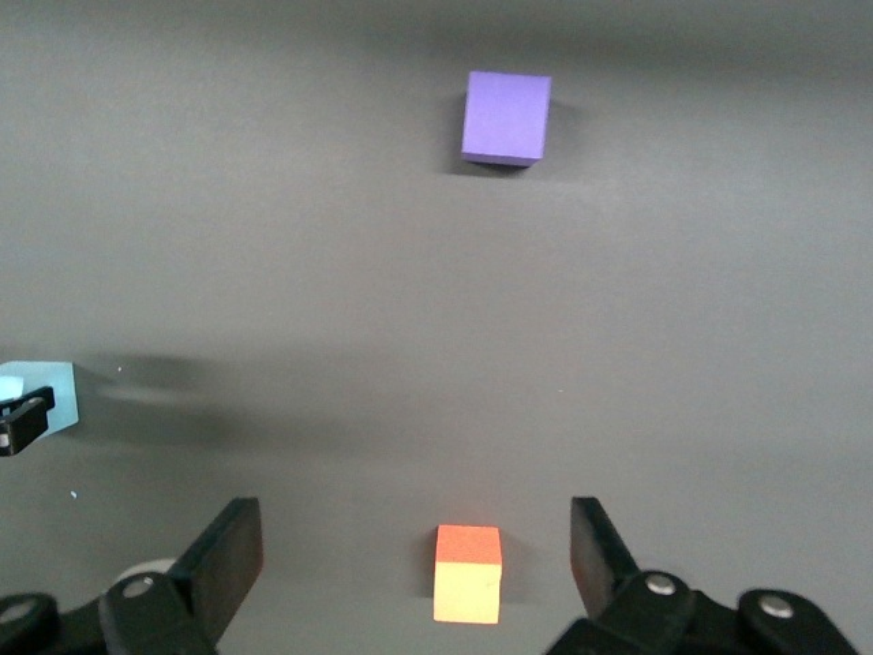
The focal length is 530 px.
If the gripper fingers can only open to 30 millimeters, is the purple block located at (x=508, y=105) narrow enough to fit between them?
No.

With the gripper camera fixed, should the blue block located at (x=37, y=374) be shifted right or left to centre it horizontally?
right

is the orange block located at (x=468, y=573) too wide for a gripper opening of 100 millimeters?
No.

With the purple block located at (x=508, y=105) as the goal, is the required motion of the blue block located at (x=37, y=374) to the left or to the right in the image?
right

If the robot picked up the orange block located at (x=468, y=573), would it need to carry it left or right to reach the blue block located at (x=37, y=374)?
left

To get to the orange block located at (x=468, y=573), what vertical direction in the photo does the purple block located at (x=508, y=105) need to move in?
down

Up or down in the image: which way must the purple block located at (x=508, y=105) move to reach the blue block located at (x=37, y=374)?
down

